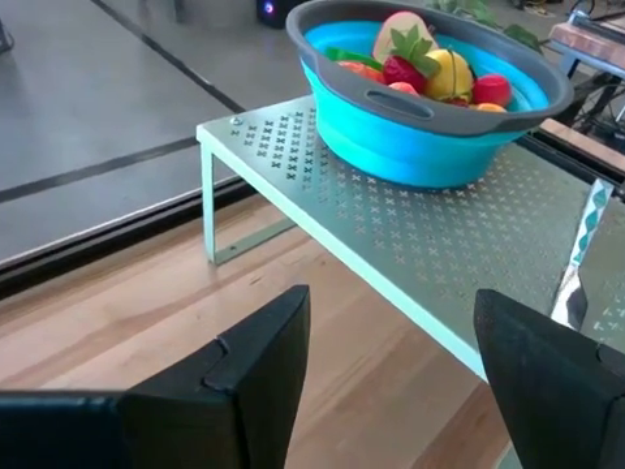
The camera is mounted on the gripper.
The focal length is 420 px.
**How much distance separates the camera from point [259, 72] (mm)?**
around 2823 millimeters

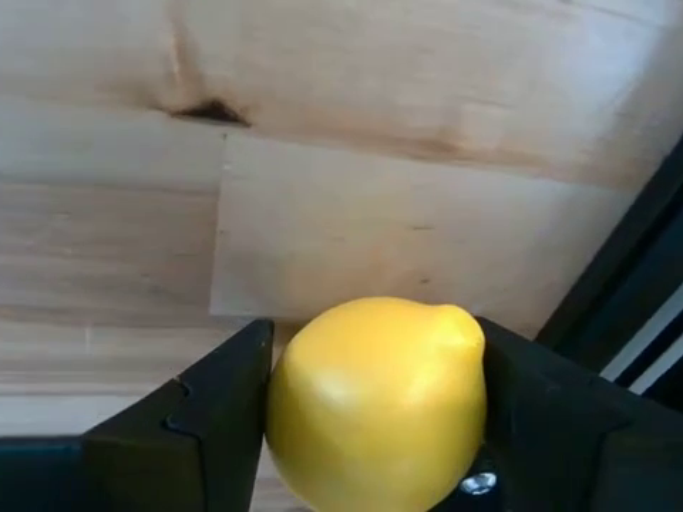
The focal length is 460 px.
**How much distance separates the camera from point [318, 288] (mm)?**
around 104 millimeters

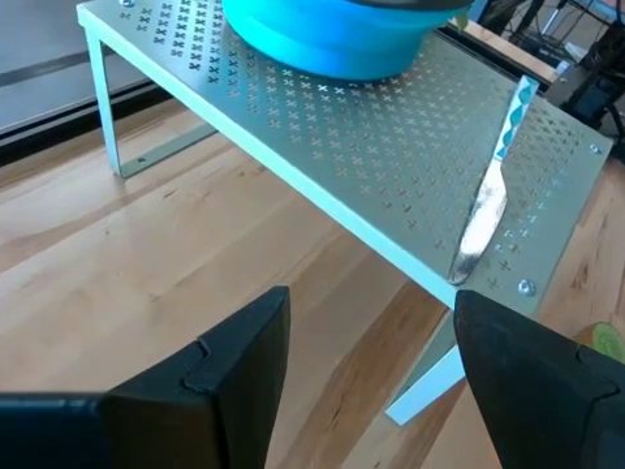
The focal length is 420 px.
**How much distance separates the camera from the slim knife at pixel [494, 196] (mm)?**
around 237 millimeters

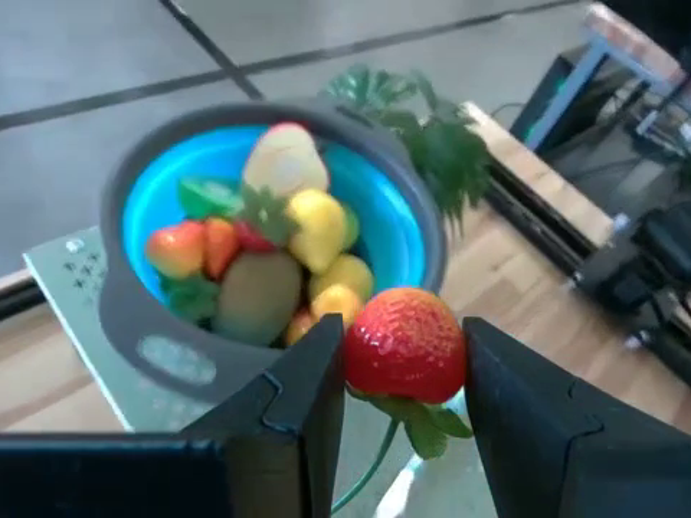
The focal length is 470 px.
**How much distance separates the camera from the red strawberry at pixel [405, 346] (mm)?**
around 92 millimeters

